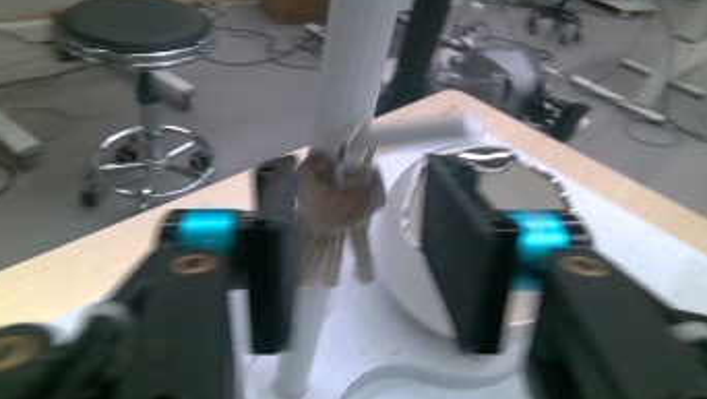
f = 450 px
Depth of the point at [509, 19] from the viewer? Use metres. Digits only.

3.458

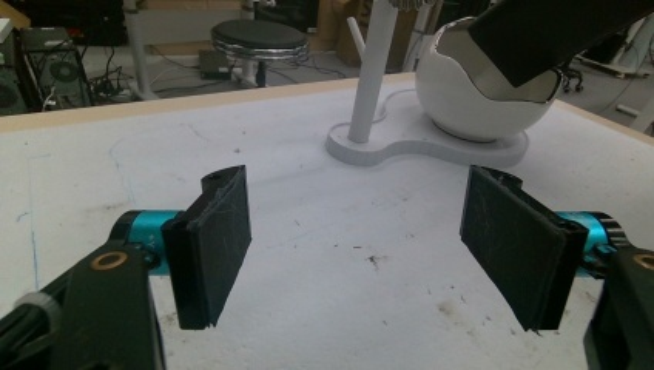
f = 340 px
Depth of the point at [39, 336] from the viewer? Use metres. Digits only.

0.056

